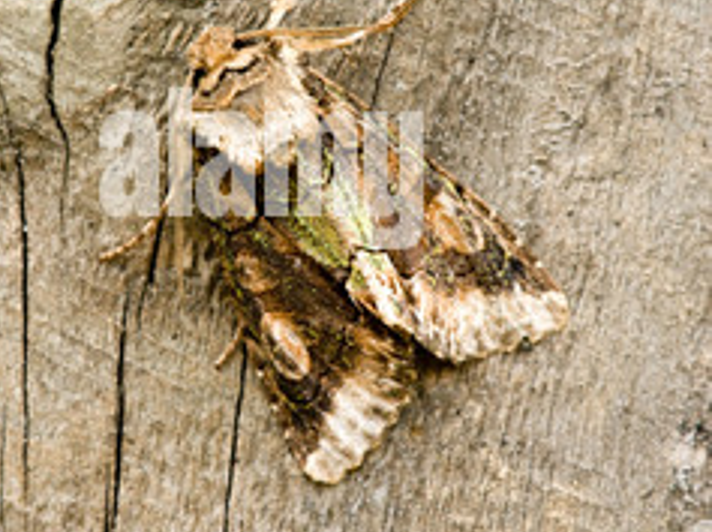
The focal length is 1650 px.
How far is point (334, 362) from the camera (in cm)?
8.9
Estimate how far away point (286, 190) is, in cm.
8.9
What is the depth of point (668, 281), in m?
0.09
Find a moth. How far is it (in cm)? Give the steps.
Position in the image: (337, 253)
Edges: (223, 25), (410, 398)
Size in the image = √((410 - 223)² + (398 - 25)²) = 417 px
Actual size ≈ 2.2 cm
Depth = focal length · actual size / size in the image = 1650 · 2.2 / 417 = 8.7 cm
